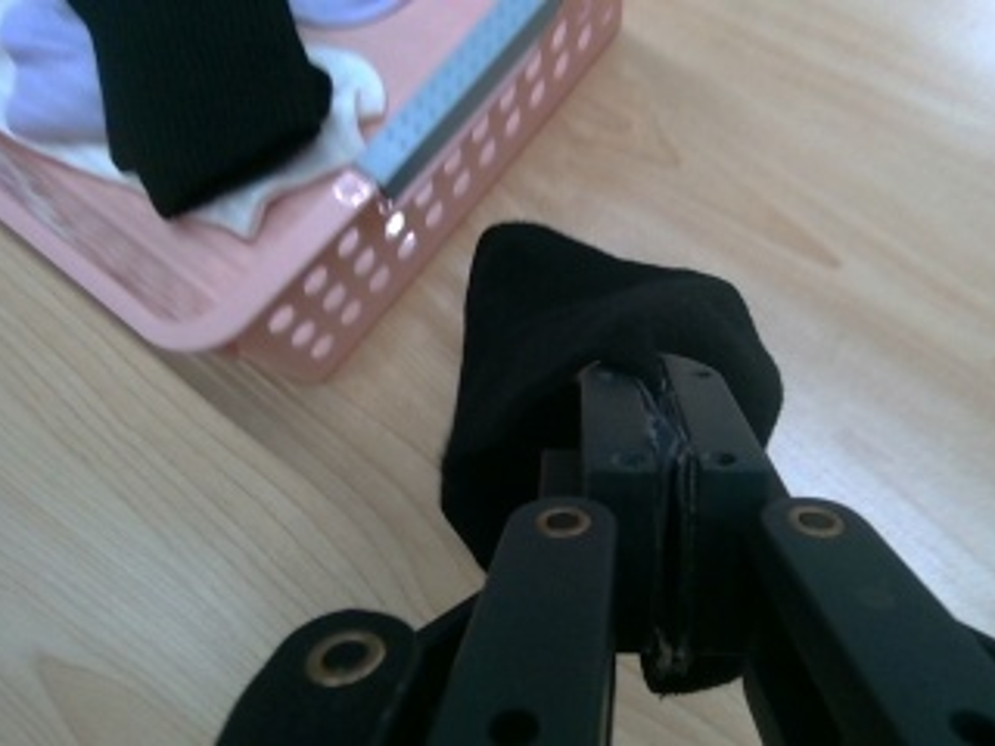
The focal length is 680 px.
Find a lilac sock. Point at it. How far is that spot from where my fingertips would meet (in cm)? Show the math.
Where the fingertips would meet: pixel (640, 411), depth ≈ 11.2 cm
Lilac sock: pixel (54, 104), depth ≈ 26.4 cm
Forward = object depth − fingertip depth = 26.4 − 11.2 = 15.2 cm
Right of the fingertips ≈ -21.8 cm
Down from the fingertips ≈ -11.2 cm
Straight-line distance = √(forward² + right² + down²) = √(15.2² + (-21.8)² + (-11.2)²) = 28.8 cm
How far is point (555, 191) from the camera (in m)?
0.265
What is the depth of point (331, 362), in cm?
24.2
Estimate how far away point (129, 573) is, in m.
0.239
